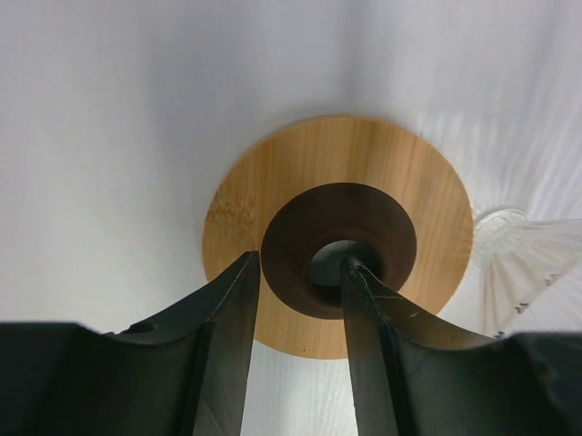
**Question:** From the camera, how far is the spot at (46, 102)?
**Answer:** About 13.6 cm.

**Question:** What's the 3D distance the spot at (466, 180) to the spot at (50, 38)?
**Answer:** About 17.3 cm.

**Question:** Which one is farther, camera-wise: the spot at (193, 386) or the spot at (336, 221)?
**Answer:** The spot at (336, 221).

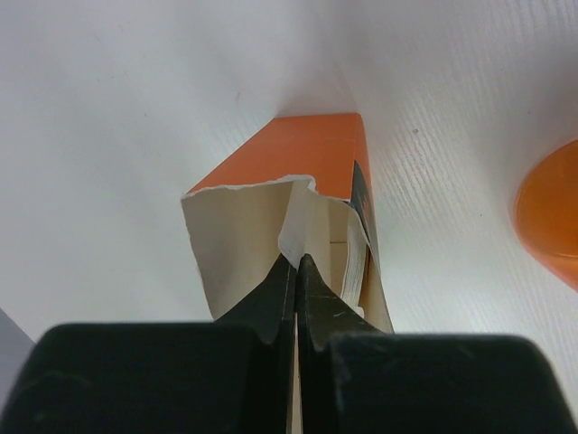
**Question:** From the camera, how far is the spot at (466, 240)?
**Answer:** About 23.7 cm.

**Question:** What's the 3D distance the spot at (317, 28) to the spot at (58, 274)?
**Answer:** About 32.2 cm.

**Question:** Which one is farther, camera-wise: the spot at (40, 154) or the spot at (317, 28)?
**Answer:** The spot at (40, 154).

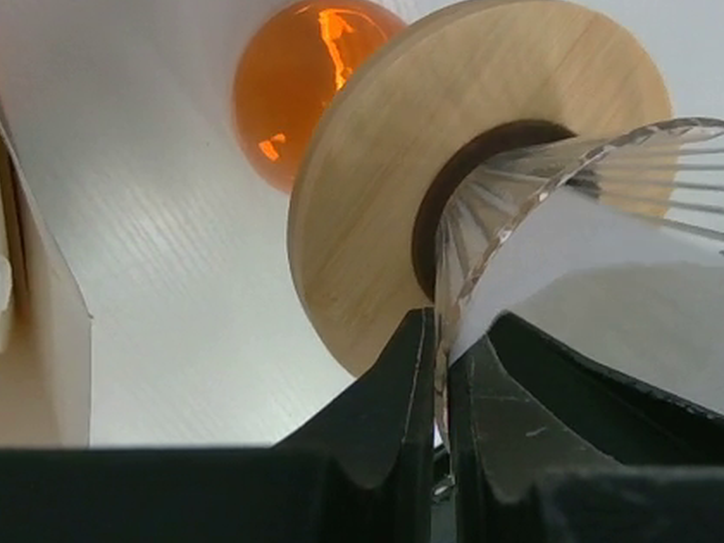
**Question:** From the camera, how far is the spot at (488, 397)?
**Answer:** About 9.6 cm.

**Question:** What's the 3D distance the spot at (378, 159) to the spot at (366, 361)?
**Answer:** About 5.7 cm.

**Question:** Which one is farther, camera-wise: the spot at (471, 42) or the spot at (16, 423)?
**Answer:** The spot at (16, 423).

